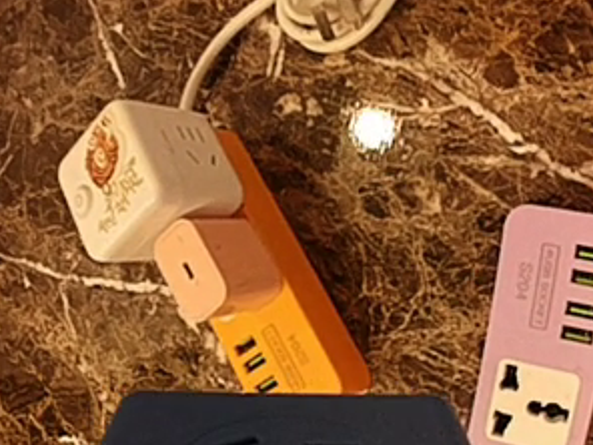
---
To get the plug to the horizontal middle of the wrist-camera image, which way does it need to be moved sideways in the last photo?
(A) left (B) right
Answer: (B) right
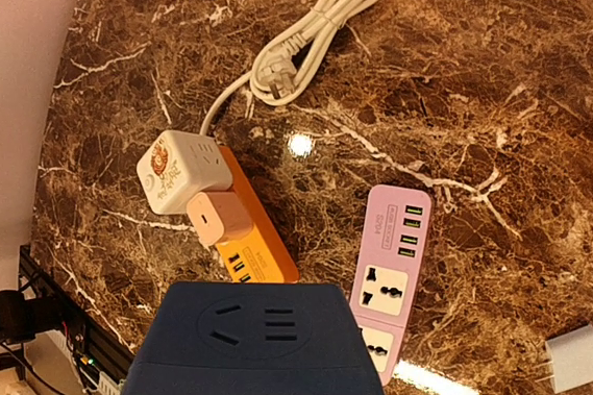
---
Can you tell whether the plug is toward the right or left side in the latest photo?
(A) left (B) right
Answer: (A) left
